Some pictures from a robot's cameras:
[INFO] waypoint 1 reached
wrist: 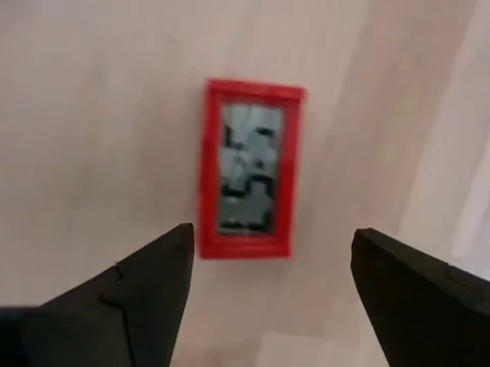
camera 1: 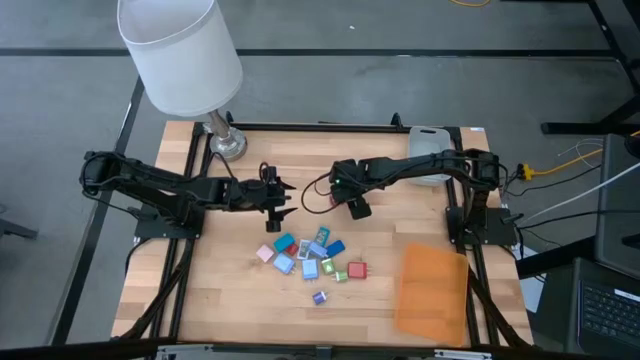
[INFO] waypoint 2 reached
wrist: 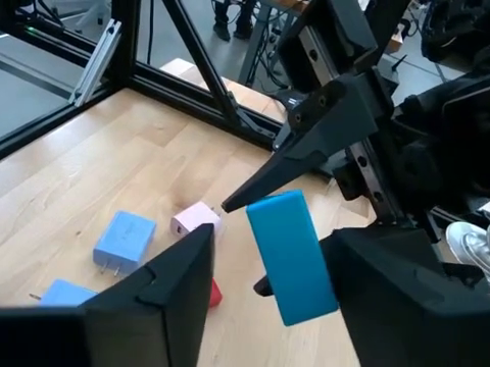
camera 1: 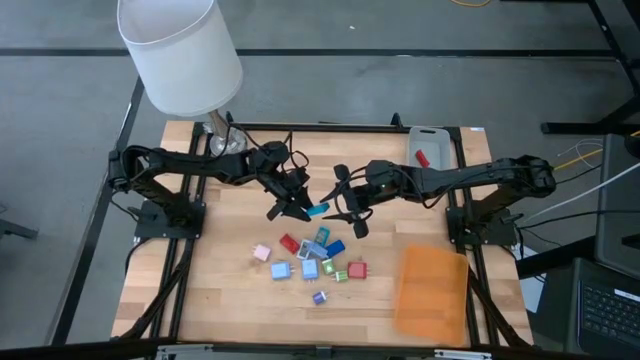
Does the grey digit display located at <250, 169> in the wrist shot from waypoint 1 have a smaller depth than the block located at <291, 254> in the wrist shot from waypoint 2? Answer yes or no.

No

